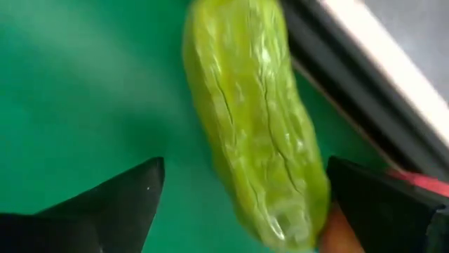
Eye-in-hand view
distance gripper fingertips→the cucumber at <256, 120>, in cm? Approximately 3.4 cm.
